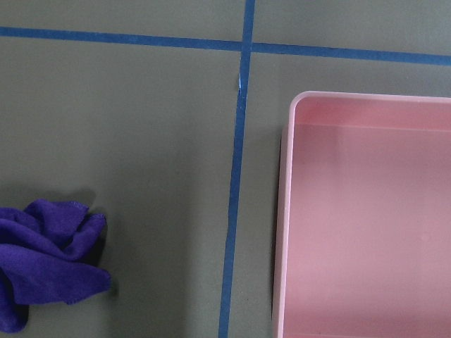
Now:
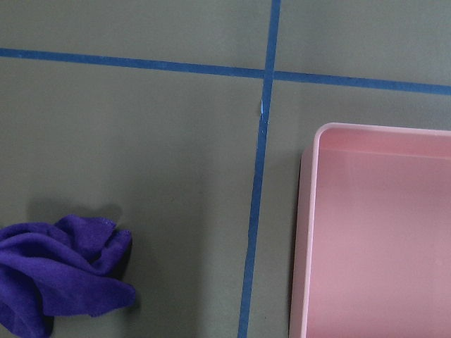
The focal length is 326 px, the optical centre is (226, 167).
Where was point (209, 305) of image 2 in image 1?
[189, 289]
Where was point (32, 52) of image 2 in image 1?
out of view
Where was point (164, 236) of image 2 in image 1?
[141, 220]
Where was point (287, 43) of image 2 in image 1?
[265, 12]
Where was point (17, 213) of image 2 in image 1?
out of view
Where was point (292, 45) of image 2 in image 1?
[270, 14]
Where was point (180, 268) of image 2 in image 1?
[158, 252]
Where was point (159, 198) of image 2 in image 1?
[134, 180]
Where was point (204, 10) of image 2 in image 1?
out of view
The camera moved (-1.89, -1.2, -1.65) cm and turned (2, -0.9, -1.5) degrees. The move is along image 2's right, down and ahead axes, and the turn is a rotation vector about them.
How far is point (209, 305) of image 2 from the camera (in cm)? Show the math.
Match in image 1: (189, 289)
Lens distortion: small
Without the rotation = (189, 289) rotated by (-2, 0.9, 1.5) degrees = (190, 301)
Parallax in x = 190 - 209 = -19 px
Pixels from centre = 190 - 226 = -36 px
Depth = (focal length * move right - pixels from centre * move ahead) / parallax = (326 * (-1.89) - (-36) * (-1.65)) / (-19) = (-616.14 - 59.4) / (-19) = -675.54 / (-19) = 35.6 cm
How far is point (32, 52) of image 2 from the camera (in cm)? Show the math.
Match in image 1: out of view, so can't triangulate
Estimated depth ≈ 39.0 cm
